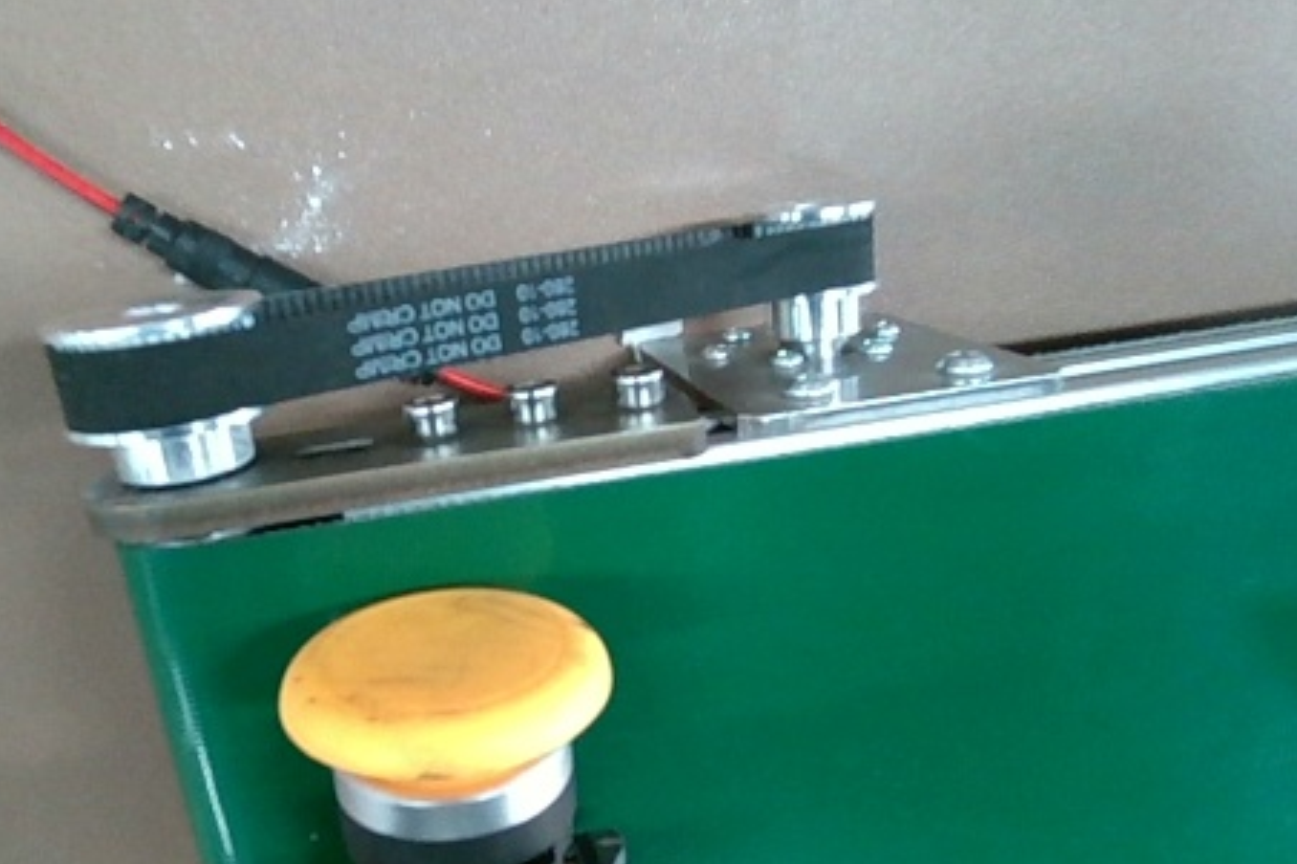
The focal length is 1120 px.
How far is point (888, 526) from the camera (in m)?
0.16
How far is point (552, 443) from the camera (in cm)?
14.9
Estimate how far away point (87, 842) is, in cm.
22.9
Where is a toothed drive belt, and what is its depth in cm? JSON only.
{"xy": [483, 322], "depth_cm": 15.0}
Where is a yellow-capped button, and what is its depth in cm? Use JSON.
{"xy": [449, 690], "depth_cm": 12.3}
